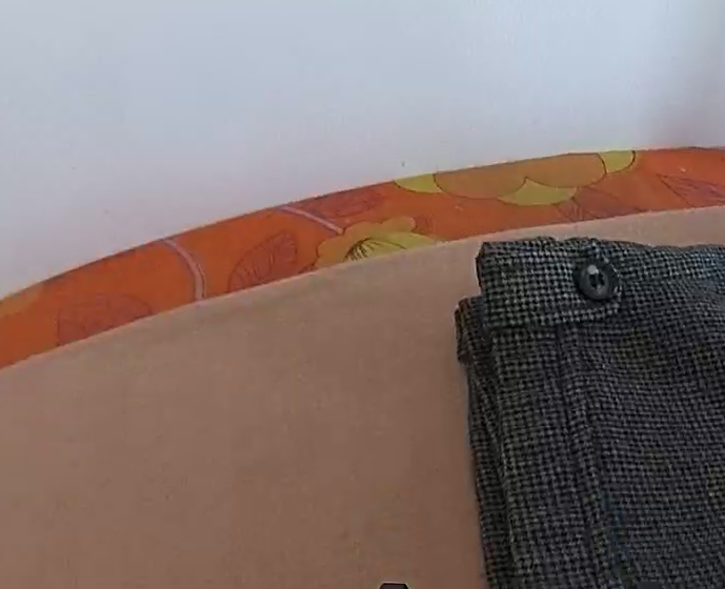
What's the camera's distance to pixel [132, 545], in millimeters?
About 246 mm from the camera.

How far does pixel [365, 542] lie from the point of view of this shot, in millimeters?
Maybe 225 mm.

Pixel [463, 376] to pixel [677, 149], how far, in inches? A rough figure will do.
About 10 in.

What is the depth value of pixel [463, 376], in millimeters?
The depth is 274 mm.

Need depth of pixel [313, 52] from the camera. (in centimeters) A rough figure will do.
36 cm.

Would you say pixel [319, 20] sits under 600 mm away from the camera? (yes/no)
yes

